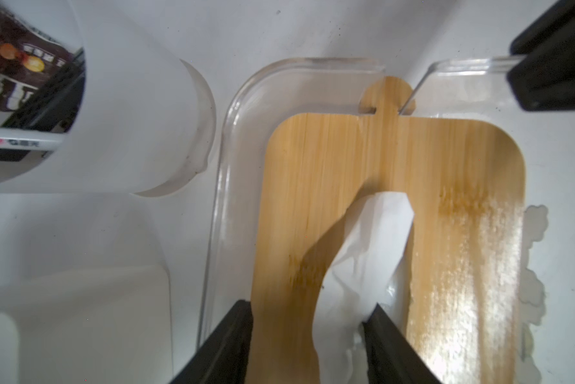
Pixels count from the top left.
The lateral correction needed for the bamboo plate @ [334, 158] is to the right.
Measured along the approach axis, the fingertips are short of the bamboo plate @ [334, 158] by 31 millimeters.
